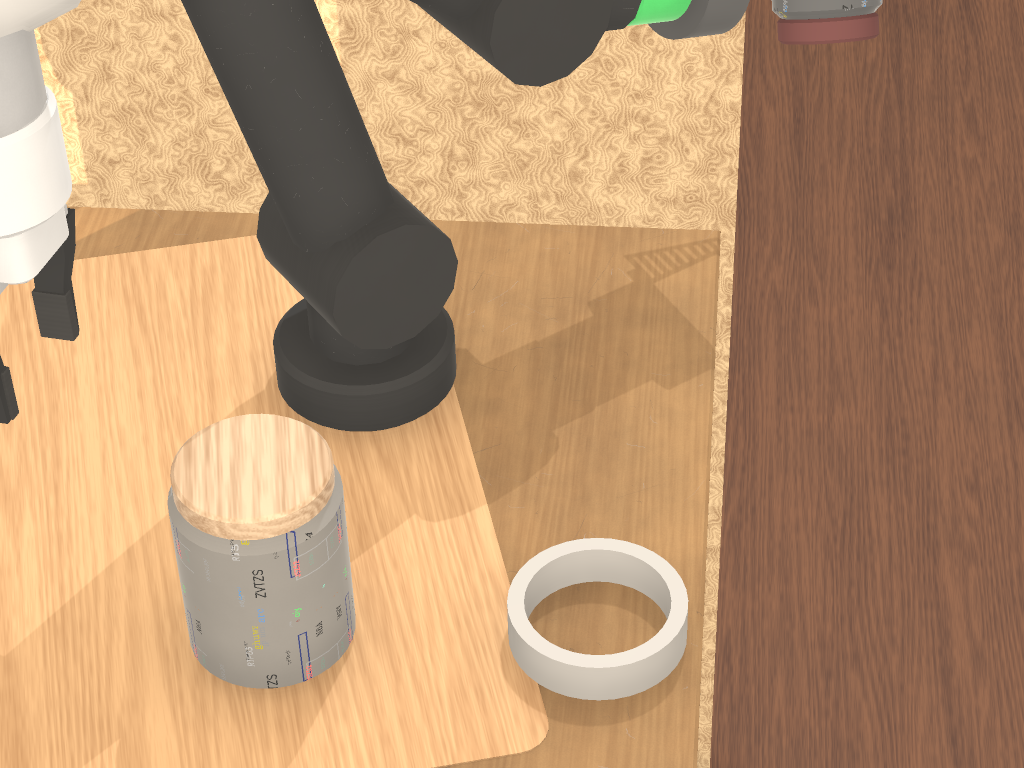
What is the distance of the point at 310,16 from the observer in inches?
46.11

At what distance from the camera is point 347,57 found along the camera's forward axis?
1.565m

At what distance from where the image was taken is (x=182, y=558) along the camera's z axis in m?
1.141

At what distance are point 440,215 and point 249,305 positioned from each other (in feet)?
0.838

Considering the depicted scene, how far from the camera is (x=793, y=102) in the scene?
2807 millimetres

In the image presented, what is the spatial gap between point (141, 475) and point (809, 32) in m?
0.473

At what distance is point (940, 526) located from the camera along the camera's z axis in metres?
2.237

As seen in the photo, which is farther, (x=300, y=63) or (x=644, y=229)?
(x=644, y=229)

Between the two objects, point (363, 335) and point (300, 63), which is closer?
point (300, 63)

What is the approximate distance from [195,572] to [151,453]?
0.658 feet

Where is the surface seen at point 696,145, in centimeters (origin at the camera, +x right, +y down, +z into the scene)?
(12.7, -16.4, 158.4)

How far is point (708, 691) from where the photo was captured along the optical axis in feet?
6.360

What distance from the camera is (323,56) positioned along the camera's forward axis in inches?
46.74

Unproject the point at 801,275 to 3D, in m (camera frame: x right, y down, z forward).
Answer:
(0.319, -0.120, 2.545)

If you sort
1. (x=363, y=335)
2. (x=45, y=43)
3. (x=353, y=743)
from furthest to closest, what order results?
(x=45, y=43), (x=363, y=335), (x=353, y=743)

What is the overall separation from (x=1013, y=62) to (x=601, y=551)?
1.807 m

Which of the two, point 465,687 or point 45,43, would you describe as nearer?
point 465,687

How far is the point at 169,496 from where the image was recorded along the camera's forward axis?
3.758ft

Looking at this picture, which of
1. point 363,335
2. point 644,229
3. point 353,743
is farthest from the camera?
point 644,229

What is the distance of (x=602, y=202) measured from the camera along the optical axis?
63.90 inches

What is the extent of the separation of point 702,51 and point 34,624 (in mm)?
603

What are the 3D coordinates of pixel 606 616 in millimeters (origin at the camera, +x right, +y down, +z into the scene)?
(50, 123, 1217)

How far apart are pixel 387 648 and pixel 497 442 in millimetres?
170
